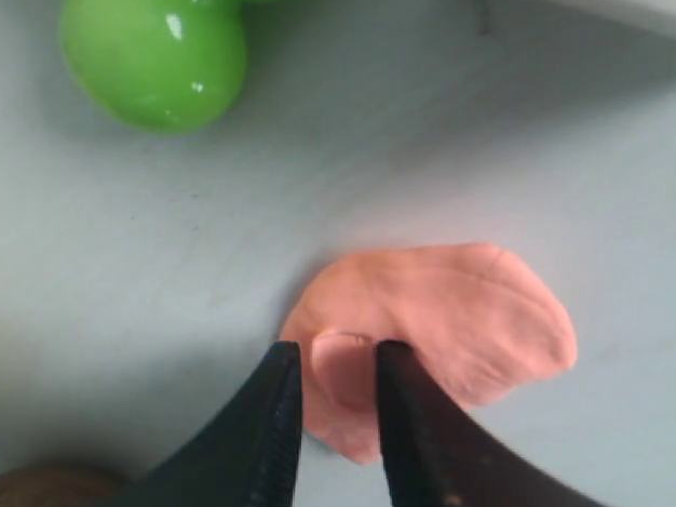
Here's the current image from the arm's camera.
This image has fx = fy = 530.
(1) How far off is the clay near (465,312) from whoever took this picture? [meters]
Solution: 0.111 m.
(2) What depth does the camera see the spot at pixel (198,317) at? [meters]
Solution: 0.140 m.
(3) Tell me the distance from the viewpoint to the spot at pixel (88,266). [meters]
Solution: 0.137 m.
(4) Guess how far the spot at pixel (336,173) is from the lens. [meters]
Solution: 0.118 m.
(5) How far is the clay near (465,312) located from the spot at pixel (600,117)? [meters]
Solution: 0.047 m.
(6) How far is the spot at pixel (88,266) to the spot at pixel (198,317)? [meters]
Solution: 0.031 m.
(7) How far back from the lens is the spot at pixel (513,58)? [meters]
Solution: 0.103 m.
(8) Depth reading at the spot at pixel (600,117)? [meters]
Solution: 0.106 m.
